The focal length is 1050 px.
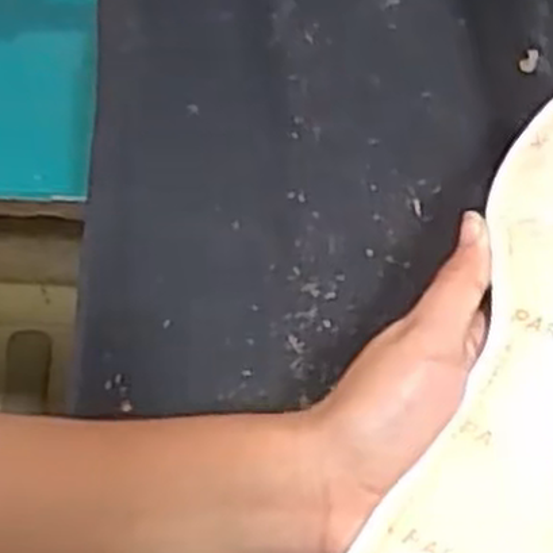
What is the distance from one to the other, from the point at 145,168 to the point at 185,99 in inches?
1.99

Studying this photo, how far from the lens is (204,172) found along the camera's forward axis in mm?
572

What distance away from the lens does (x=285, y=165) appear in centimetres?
57.6

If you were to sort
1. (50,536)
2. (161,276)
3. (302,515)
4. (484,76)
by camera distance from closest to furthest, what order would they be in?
(302,515), (50,536), (161,276), (484,76)

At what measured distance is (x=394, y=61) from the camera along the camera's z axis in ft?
2.000

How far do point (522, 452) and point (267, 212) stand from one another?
0.821ft

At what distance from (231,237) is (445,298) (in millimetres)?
216

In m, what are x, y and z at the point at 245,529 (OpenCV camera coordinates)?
(-0.010, 0.081, 0.350)

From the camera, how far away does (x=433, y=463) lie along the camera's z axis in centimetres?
33.9

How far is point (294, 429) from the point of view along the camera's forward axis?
347 mm

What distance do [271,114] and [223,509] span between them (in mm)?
294

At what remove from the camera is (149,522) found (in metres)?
0.360

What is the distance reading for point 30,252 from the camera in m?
1.263

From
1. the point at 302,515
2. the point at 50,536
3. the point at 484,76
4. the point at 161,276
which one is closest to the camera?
the point at 302,515

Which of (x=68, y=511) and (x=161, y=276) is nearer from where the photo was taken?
(x=68, y=511)

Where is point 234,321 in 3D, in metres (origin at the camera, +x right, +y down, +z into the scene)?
(-0.021, 0.022, 0.529)

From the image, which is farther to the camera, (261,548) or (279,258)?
(279,258)

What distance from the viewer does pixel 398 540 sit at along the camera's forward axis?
33.3 centimetres

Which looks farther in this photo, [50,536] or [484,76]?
[484,76]

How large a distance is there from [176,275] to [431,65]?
0.199 metres

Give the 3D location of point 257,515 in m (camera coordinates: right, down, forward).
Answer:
(-0.006, 0.076, 0.347)

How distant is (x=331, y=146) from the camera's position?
1.922 feet
